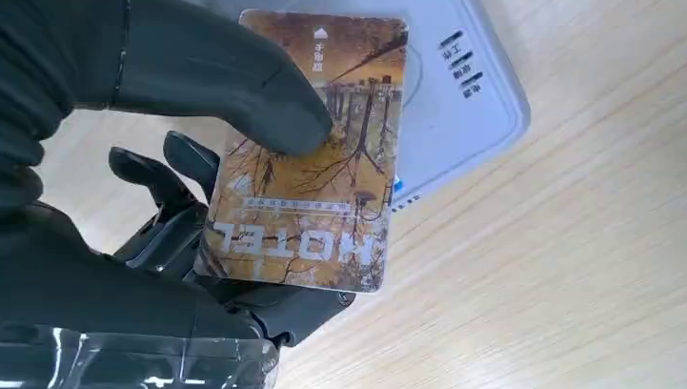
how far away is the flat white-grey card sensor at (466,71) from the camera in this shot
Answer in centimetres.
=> I'd say 15.5 cm.
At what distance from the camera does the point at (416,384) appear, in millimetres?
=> The camera is 284 mm from the point at (416,384).
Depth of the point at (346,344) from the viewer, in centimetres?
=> The camera is 26.0 cm from the point at (346,344).
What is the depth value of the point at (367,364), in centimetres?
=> 27.1 cm.
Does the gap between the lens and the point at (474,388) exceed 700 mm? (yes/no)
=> No
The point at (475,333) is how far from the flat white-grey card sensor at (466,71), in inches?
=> Somewhere around 6.7 in.
